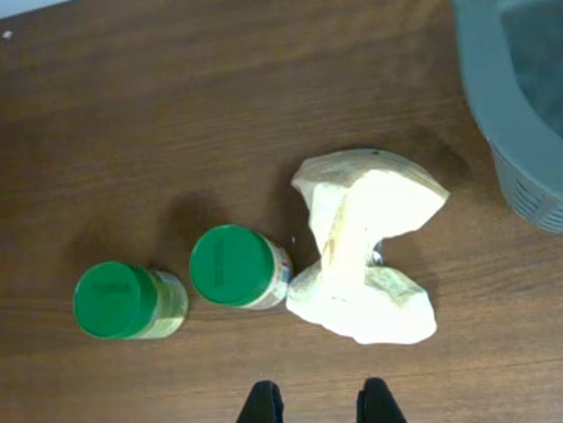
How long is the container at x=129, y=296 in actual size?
9.6 cm.
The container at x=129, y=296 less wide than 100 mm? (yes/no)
Yes.
